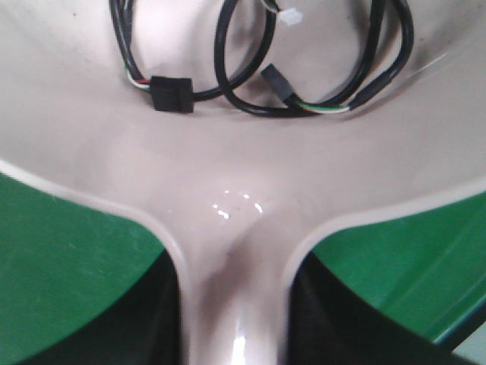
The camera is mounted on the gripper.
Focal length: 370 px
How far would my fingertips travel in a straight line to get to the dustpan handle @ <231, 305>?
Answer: 0.025 meters
